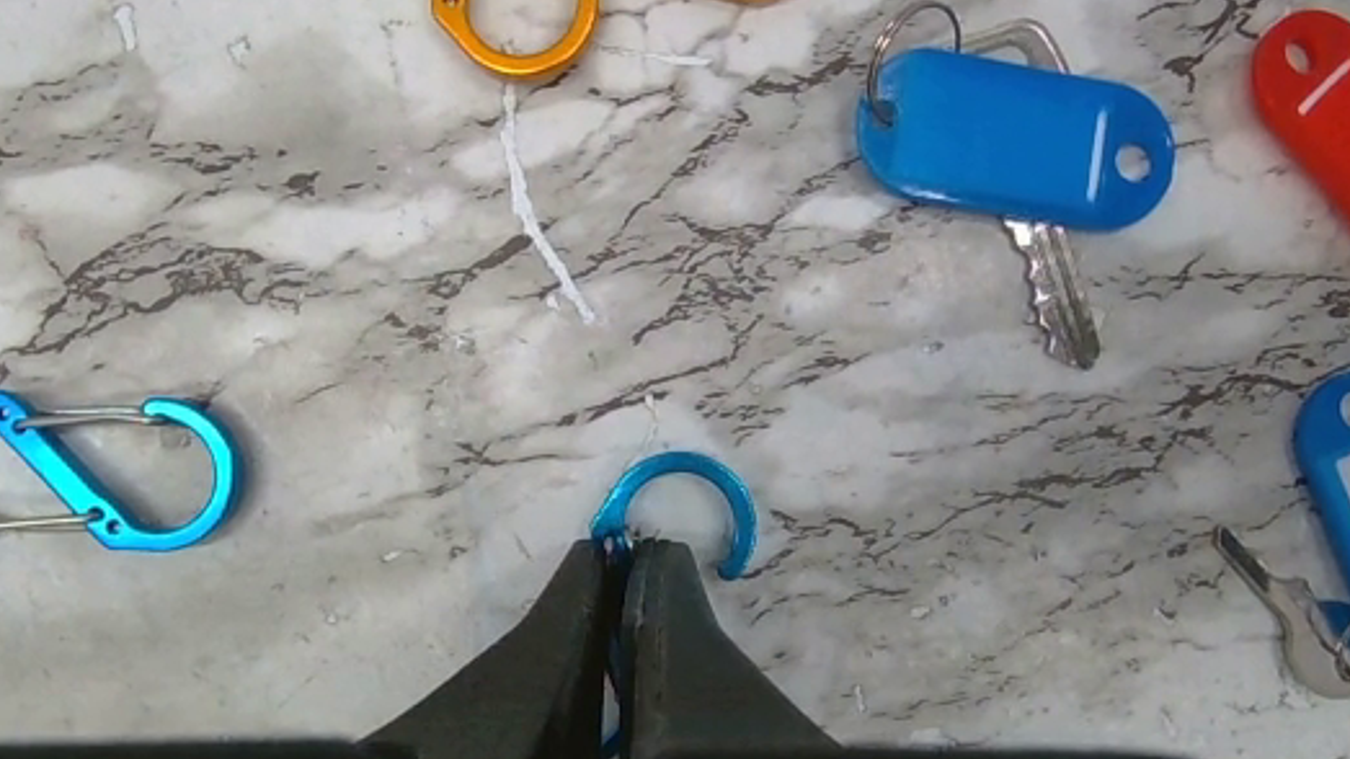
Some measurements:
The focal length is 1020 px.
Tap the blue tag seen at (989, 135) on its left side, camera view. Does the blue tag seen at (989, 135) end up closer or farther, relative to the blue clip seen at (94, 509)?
farther
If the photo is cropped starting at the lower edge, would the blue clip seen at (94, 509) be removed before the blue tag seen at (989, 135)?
yes
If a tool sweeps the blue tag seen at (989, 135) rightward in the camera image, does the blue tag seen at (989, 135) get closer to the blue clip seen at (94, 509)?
no
